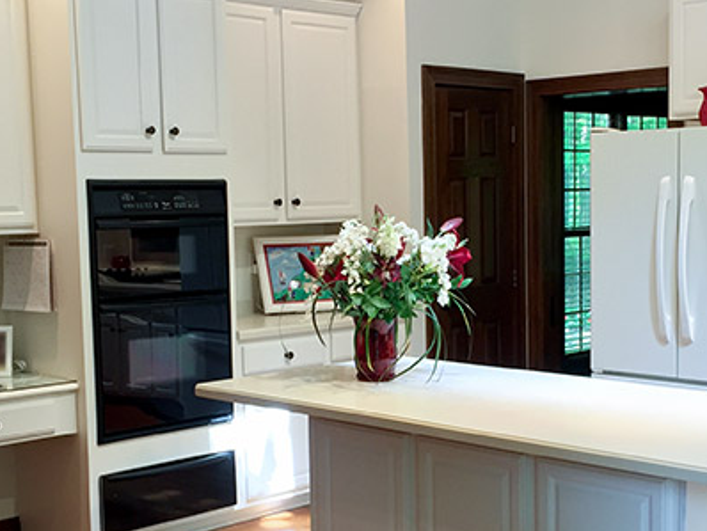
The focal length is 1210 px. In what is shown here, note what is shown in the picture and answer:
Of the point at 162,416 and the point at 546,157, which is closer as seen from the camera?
the point at 162,416

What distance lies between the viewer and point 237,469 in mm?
5194

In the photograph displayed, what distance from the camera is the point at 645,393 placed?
3430mm

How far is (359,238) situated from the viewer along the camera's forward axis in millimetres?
3525

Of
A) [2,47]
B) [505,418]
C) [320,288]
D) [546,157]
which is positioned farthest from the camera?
[546,157]

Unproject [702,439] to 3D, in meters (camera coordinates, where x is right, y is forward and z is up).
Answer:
(0.81, 2.76, -0.40)

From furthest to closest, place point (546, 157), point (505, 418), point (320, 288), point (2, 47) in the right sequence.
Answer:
point (546, 157) > point (2, 47) > point (320, 288) > point (505, 418)

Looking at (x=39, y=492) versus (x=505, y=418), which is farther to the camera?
(x=39, y=492)

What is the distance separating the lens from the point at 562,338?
6.50 m

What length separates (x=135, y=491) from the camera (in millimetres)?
4828

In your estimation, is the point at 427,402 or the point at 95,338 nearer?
the point at 427,402

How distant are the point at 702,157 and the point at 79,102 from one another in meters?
2.41

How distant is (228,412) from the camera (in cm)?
515

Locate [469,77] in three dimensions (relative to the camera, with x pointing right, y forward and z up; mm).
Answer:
(573, 5992, 923)

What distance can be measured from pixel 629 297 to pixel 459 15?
1.77 m

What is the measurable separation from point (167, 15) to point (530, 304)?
2.49m

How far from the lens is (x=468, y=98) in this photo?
19.7 ft

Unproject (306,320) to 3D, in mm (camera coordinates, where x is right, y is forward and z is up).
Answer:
(-218, 5624, -256)

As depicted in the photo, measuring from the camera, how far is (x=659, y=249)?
191 inches

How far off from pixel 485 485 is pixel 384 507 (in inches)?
15.3

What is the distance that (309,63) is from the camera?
18.7 feet

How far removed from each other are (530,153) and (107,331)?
8.46ft

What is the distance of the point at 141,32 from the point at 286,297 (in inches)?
58.3
